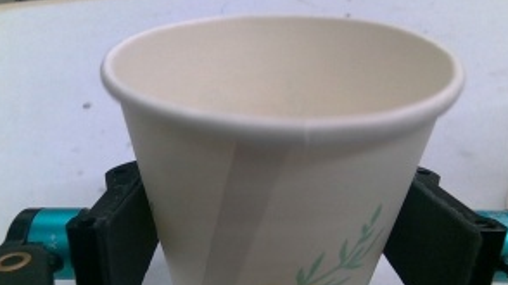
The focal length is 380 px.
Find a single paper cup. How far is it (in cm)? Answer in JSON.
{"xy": [282, 190], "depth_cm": 6.2}
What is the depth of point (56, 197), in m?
0.16
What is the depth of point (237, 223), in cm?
6.8
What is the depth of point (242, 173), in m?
0.06
